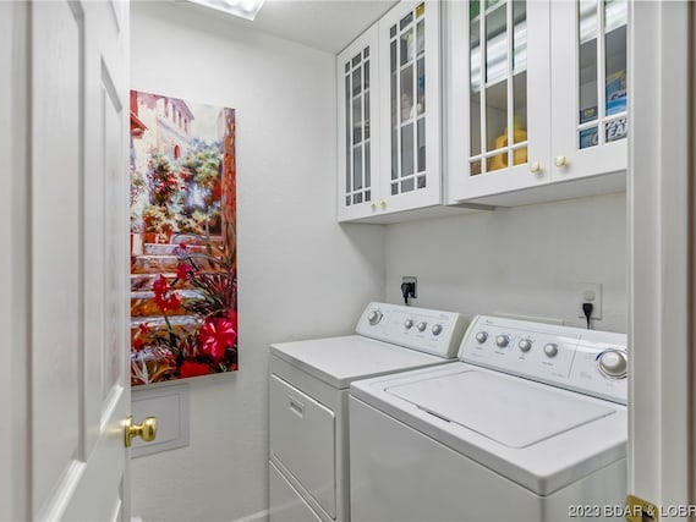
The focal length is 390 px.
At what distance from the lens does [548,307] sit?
1.50 metres

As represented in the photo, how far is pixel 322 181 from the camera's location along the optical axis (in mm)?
2117

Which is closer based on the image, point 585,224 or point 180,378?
point 585,224

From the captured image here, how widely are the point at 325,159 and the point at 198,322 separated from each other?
42.6 inches

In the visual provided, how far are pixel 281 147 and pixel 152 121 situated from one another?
62 centimetres

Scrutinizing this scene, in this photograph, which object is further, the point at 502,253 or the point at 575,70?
the point at 502,253

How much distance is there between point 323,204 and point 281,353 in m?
0.84

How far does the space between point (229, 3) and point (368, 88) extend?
72 cm

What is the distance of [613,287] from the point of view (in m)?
1.31

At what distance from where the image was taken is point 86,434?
593 mm

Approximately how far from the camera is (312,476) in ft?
4.81

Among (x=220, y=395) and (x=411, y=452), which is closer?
(x=411, y=452)

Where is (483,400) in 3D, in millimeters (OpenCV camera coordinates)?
(390, 402, 1118)

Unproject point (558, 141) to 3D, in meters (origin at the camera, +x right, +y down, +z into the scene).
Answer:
(0.62, -0.35, 1.14)

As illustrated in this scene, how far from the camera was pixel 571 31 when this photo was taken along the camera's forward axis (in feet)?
3.62

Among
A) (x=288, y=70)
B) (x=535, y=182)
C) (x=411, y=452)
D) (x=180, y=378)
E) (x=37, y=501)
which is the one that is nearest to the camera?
(x=37, y=501)

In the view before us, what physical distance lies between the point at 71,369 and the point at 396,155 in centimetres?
151

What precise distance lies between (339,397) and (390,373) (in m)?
0.21

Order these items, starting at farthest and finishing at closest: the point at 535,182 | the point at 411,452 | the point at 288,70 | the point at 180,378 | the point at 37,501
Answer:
the point at 288,70 → the point at 180,378 → the point at 535,182 → the point at 411,452 → the point at 37,501

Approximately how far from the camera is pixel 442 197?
1521 mm

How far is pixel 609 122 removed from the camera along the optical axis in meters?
1.03

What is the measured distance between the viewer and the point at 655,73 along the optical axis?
1.69ft

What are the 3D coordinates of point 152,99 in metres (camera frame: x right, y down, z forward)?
(-0.83, -0.69, 1.62)
